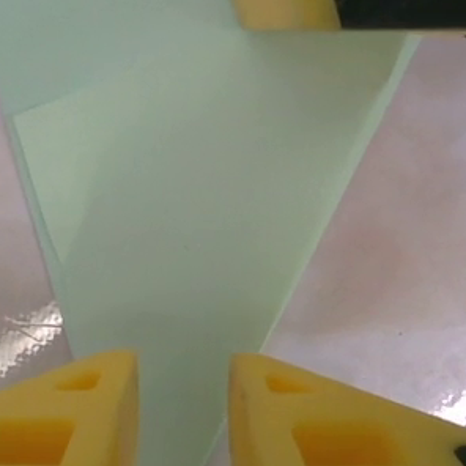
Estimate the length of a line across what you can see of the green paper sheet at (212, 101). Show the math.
Real size: about 8.8 cm
Endpoints: (17, 157), (412, 44)
Size in pixels = sqrt((412 - 17)^2 + (157 - 44)^2) = 411 px
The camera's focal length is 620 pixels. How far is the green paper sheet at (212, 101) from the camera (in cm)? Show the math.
Distance from the camera = focal length * real size / size in pixels = 620 * 8.8 / 411 = 13.3 cm
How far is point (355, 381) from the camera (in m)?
0.12
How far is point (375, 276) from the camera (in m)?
0.13
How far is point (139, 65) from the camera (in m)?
0.13
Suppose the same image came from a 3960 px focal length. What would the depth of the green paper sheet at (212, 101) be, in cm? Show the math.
Distance from the camera = focal length * real size / size in pixels = 3960 * 8.8 / 411 = 84.8 cm
